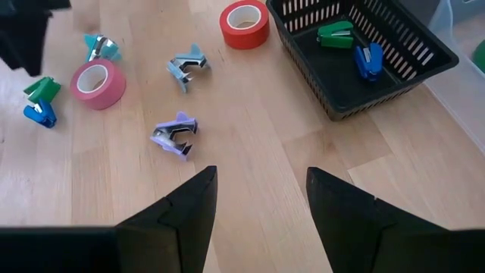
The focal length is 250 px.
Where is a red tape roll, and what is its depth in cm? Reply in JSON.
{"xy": [246, 11], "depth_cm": 31.8}
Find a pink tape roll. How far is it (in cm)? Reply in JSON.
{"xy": [98, 82], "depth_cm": 31.6}
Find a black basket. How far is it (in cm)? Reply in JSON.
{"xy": [418, 57], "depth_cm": 23.1}
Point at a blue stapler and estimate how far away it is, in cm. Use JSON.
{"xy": [369, 58], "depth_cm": 26.1}
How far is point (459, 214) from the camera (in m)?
0.203
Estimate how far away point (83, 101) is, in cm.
29.7
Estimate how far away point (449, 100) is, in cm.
23.8
